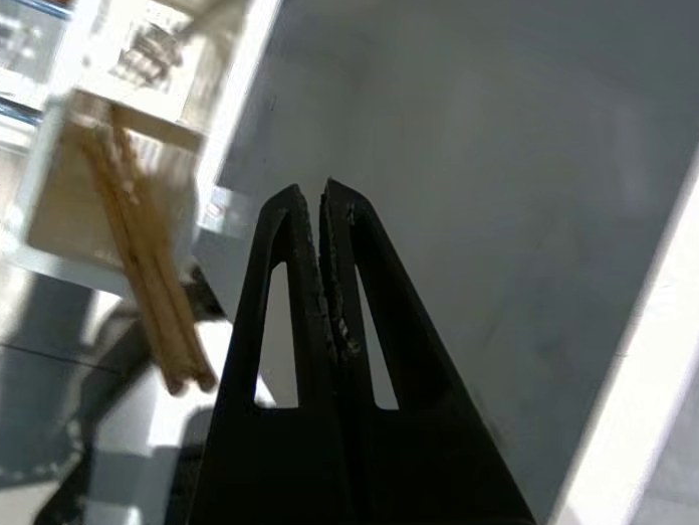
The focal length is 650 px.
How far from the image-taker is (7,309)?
2.925ft

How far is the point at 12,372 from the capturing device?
3.029 feet

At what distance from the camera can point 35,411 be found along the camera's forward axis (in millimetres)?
959

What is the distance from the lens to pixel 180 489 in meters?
0.76

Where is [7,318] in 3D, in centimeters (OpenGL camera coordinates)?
(-49.9, -8.2, -89.6)

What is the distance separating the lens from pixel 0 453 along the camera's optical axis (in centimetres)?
96.0

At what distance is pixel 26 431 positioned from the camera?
96.4 cm

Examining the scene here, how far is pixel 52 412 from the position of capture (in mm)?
969

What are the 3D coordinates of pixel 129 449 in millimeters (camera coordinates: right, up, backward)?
(-250, -211, -717)

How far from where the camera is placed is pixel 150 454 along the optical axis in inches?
28.48

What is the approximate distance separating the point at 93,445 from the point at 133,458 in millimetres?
49

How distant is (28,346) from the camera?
92.4 cm

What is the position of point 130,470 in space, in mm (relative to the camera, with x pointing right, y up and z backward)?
(-250, -235, -719)
